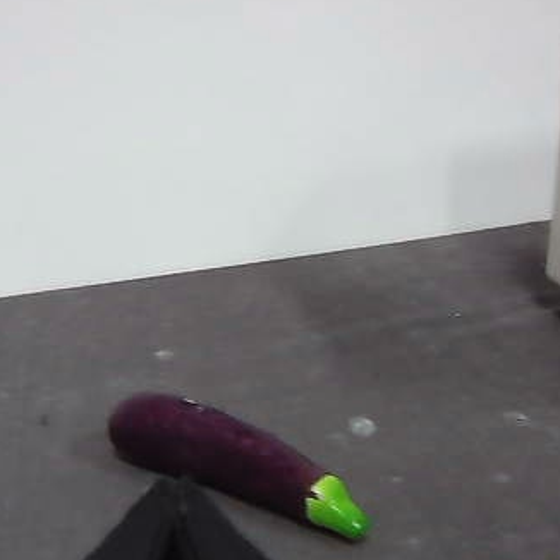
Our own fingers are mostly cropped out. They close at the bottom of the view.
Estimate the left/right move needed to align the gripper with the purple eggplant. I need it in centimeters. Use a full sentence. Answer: Centering the tool tip on the purple eggplant calls for a sideways translation of 2.5 cm right.
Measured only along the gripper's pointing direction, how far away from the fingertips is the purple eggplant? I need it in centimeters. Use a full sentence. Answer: Depth-wise, along the approach, the purple eggplant lies in front of the fingers by 26.8 cm.
